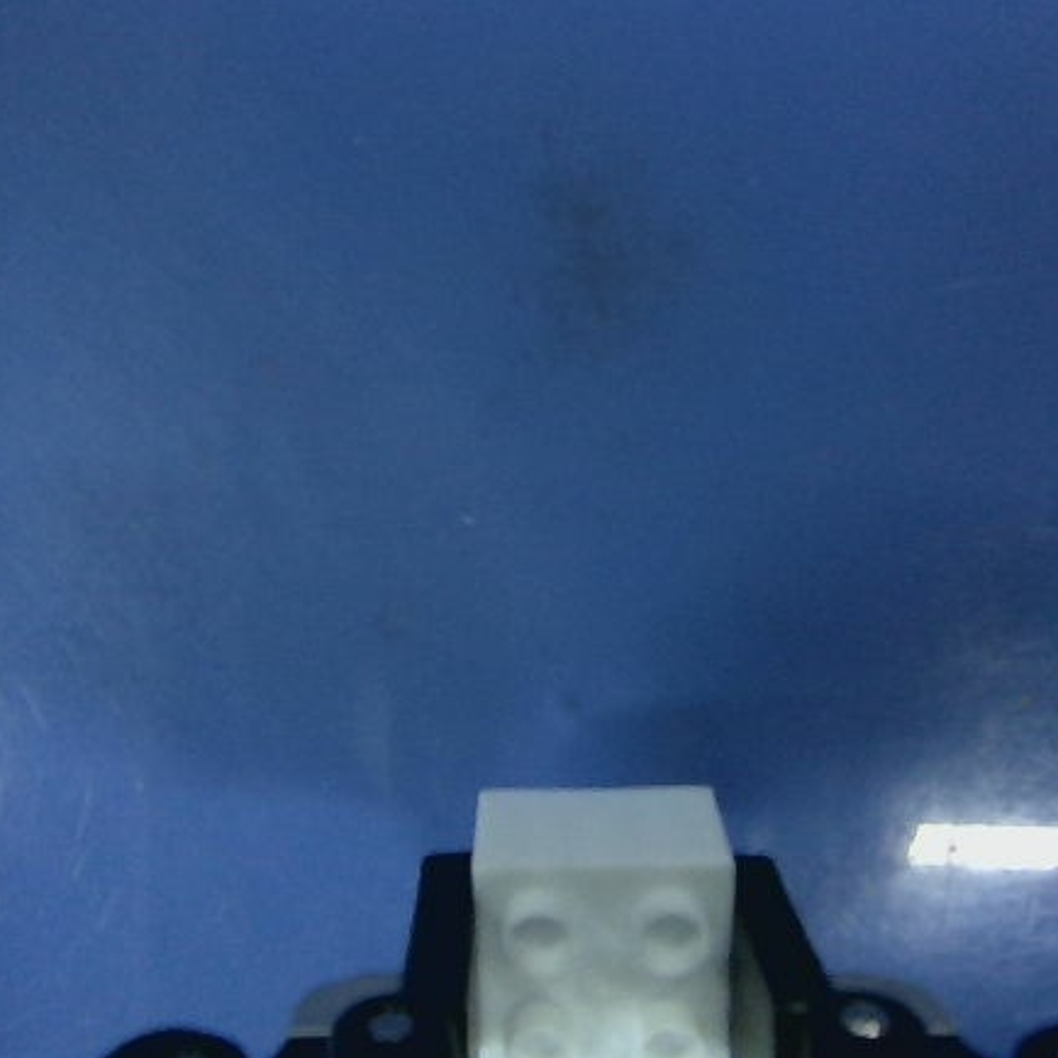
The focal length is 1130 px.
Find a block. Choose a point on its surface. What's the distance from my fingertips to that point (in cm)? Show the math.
Where the fingertips would meet: pixel (608, 914), depth ≈ 16.0 cm
Block: pixel (603, 888), depth ≈ 13.7 cm
Forward = object depth − fingertip depth = 13.7 − 16.0 = -2.3 cm
Right of the fingertips ≈ -0.2 cm
Down from the fingertips ≈ -1.2 cm
Total distance = √(forward² + right² + down²) = √((-2.3)² + (-0.2)² + (-1.2)²) = 2.6 cm
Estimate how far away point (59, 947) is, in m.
0.179
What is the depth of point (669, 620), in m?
0.168
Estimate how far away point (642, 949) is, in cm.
13.8
